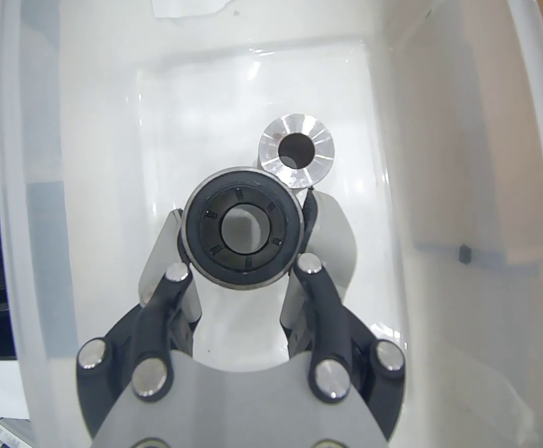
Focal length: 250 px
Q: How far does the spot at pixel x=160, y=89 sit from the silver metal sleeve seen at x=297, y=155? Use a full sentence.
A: From the silver metal sleeve seen at x=297, y=155 to the spot at pixel x=160, y=89 it is 11.7 cm.
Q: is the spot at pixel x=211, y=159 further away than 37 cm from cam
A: No.
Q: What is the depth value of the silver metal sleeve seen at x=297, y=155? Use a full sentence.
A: The range from the camera to the silver metal sleeve seen at x=297, y=155 is 12.5 cm.
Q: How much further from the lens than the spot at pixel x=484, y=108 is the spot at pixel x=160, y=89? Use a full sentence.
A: The spot at pixel x=160, y=89 sits deeper in the scene than the spot at pixel x=484, y=108, by 6.3 cm.
